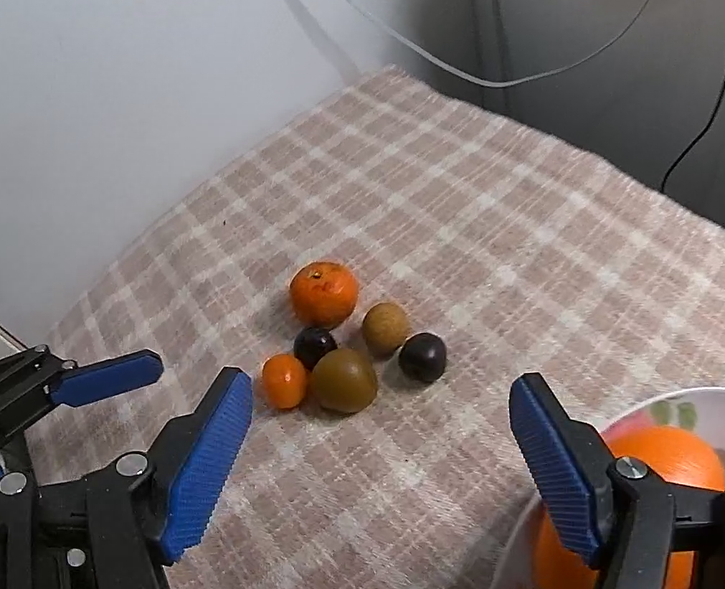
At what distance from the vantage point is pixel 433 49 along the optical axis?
17.28 inches

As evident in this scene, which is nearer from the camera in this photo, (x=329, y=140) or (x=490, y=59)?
(x=329, y=140)

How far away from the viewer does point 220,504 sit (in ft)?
0.66

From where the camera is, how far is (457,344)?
22.8 centimetres

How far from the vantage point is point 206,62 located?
0.31 meters

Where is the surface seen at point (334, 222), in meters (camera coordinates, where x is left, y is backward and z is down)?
(0.019, -0.300, -0.049)

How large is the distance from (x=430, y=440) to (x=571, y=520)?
136mm

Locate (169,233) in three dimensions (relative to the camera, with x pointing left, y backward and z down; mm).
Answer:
(159, -338, -48)

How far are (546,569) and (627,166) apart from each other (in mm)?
431

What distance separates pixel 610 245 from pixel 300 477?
0.712ft

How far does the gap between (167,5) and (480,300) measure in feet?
1.01

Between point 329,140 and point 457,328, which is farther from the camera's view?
point 329,140

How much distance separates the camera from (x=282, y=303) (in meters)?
0.27

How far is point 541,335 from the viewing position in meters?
0.22

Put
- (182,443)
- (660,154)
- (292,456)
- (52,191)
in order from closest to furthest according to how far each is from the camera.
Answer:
(182,443)
(292,456)
(52,191)
(660,154)

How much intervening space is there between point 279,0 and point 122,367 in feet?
1.02

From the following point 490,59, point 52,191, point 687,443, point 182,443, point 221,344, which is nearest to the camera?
point 182,443

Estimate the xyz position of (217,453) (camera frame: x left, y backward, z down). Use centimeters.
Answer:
(3.1, -8.8, 3.4)

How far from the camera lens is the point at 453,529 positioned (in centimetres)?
17.4

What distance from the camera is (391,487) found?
0.19 m

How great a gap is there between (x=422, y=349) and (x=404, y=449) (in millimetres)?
50

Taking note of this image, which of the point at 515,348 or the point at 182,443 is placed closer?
the point at 182,443

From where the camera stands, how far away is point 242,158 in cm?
37.4
